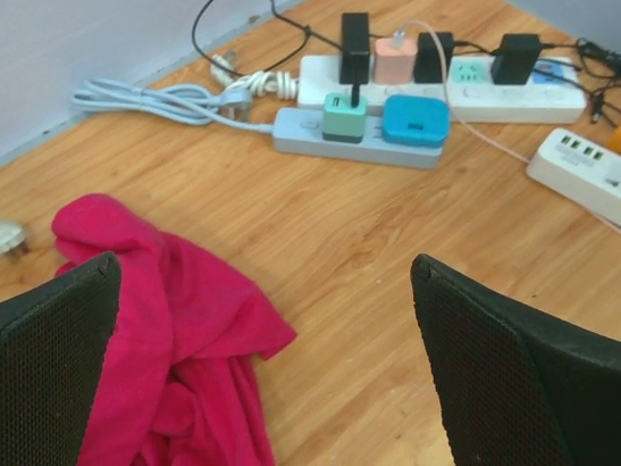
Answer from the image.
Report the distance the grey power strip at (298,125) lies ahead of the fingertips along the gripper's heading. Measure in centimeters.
approx. 31.2 centimeters
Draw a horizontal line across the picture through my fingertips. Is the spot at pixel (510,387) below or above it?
below
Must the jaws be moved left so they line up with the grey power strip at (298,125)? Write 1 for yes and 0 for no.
0
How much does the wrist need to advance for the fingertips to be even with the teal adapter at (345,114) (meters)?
approx. 0.281 meters
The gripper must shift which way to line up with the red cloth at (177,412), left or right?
left
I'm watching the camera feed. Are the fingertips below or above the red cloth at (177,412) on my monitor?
above
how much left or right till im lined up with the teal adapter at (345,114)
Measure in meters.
0.072 meters to the right
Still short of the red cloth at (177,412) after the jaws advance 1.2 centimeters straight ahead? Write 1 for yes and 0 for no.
1
